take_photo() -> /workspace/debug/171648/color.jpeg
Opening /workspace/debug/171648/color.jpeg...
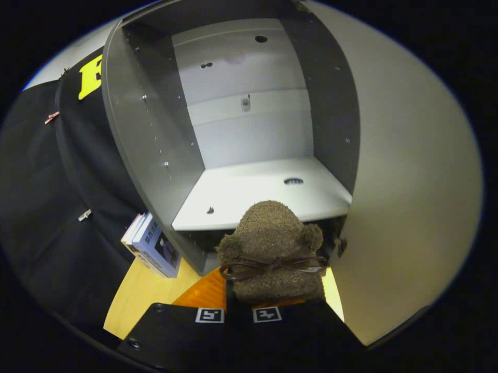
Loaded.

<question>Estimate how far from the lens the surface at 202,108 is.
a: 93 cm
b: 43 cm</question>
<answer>b</answer>
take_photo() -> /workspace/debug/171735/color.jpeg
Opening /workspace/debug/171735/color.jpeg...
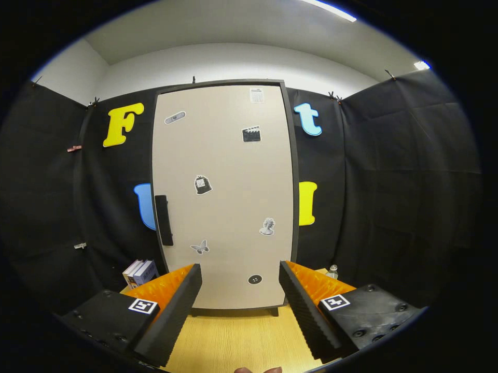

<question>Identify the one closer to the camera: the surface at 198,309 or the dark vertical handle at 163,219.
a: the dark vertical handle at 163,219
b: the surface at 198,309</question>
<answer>a</answer>
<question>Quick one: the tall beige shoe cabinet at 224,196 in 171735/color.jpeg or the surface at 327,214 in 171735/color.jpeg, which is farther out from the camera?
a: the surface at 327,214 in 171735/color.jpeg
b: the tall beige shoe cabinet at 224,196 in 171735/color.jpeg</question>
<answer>a</answer>
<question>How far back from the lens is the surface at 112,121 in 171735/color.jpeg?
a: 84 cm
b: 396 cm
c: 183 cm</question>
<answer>a</answer>
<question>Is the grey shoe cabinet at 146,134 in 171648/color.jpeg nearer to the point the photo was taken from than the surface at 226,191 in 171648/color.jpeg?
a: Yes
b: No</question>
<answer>a</answer>
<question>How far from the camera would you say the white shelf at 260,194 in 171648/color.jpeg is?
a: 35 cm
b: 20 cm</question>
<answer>a</answer>
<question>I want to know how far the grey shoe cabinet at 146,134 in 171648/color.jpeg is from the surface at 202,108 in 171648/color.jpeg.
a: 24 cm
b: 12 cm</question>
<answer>a</answer>
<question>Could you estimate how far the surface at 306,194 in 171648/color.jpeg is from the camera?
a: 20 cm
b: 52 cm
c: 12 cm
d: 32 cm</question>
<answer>d</answer>
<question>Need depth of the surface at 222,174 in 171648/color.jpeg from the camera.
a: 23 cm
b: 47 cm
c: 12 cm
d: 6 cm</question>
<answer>b</answer>
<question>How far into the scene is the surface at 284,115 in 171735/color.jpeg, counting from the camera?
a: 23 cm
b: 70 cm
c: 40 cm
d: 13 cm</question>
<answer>c</answer>
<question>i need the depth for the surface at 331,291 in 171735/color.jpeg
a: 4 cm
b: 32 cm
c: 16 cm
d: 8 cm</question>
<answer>d</answer>
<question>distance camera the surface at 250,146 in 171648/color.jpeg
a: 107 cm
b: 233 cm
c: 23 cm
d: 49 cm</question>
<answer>d</answer>
